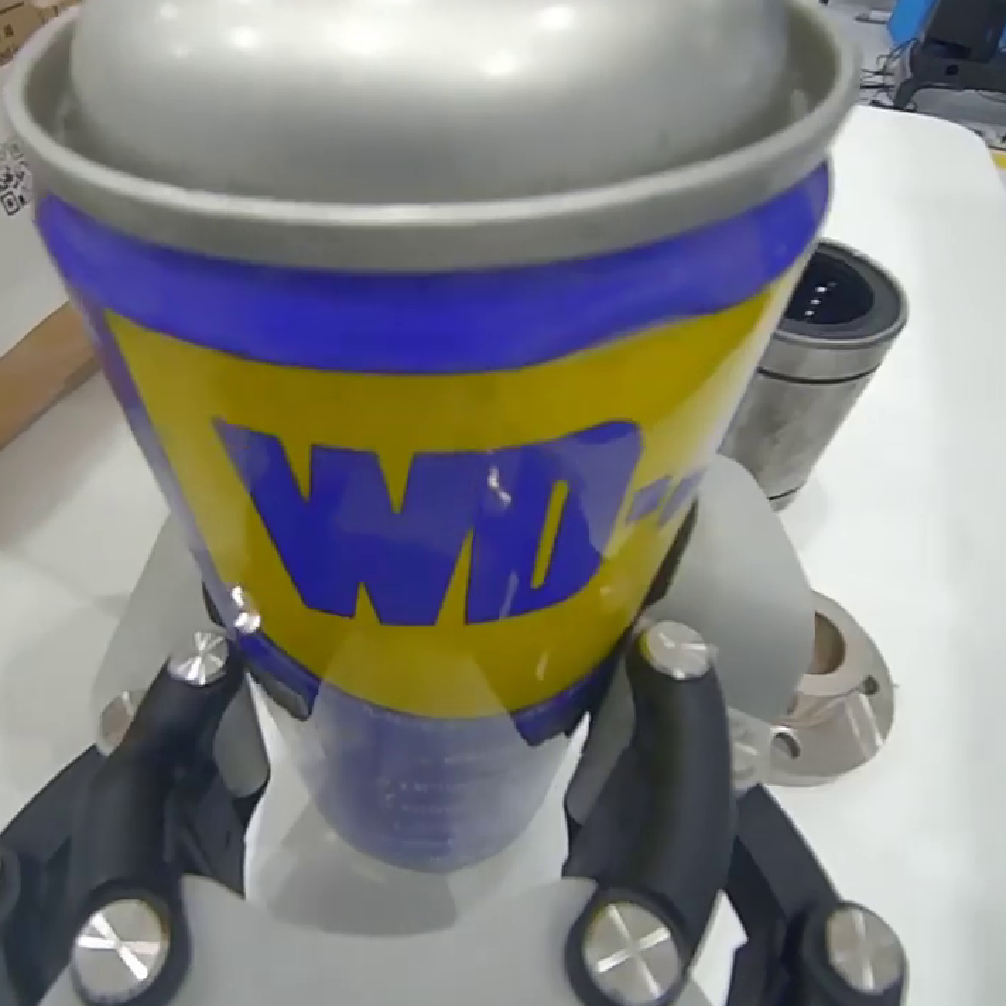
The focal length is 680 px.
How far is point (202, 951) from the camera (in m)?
0.06
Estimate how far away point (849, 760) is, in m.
0.15
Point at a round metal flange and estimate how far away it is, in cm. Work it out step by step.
Pixel: (835, 724)
Endpoints: (816, 783), (861, 629)
Size in pixels = √((861 − 816)² + (783 − 629)²) = 160 px
True size ≈ 3.9 cm
Depth = focal length × true size / size in pixels = 680 × 3.9 / 160 = 16.6 cm
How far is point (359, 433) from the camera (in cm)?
4.9
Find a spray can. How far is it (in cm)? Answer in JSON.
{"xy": [427, 154], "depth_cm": 4.0}
